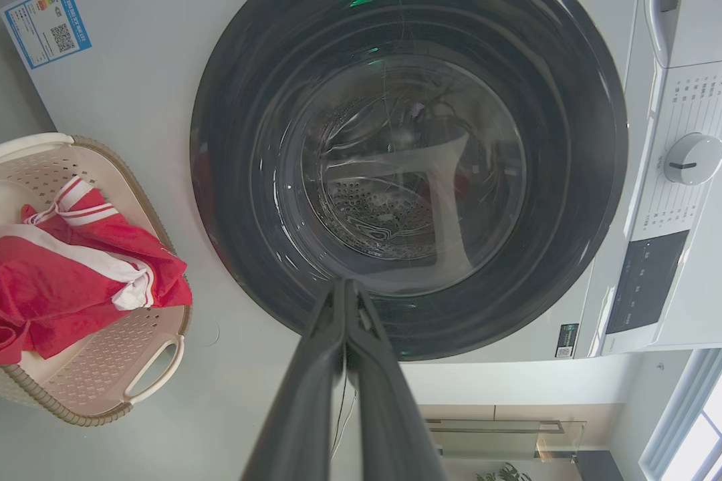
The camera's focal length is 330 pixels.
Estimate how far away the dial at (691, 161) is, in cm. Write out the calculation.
Real size ≈ 5.0 cm
Edge pixels: (682, 184), (703, 134)
Apparent size = √((703 − 682)² + (184 − 134)²) = 54 px
Distance = focal length × real size / apparent size = 330 × 5.0 / 54 = 30.6 cm
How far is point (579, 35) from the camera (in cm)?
27.5
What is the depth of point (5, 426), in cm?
35.3
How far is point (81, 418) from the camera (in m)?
0.338
